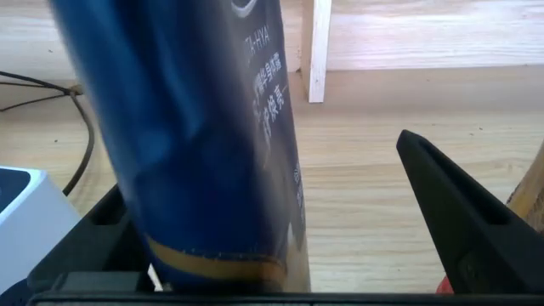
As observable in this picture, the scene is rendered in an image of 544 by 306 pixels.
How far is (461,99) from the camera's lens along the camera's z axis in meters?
0.320

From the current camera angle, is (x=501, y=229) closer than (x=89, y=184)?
Yes

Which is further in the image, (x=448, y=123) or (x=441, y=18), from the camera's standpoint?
(x=441, y=18)

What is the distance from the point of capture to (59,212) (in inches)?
6.14

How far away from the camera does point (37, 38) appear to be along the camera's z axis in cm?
40.2

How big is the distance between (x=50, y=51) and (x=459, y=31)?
1.909 feet

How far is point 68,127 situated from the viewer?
323 millimetres

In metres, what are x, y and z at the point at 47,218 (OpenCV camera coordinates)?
(-0.121, 0.036, 0.150)

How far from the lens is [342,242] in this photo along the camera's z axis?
7.00 inches

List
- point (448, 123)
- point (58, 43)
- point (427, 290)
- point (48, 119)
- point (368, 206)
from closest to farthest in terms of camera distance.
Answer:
point (427, 290)
point (368, 206)
point (448, 123)
point (48, 119)
point (58, 43)

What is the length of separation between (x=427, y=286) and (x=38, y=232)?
0.212 metres

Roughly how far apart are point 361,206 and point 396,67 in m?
0.277

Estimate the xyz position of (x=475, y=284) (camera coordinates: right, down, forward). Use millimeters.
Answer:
(56, 36, 76)

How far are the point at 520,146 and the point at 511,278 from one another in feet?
0.847

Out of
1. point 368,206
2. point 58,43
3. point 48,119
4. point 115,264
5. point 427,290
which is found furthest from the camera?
point 58,43

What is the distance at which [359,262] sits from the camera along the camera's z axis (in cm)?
16.7

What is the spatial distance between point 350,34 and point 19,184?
0.377 m

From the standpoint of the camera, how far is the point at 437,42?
378 mm

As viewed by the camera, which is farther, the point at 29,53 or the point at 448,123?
the point at 29,53

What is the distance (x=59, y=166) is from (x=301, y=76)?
296 millimetres

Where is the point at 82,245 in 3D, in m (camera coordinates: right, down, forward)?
(-0.047, 0.023, 0.069)

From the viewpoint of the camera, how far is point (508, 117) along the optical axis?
28.6 centimetres

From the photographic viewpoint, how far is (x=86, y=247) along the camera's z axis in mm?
69
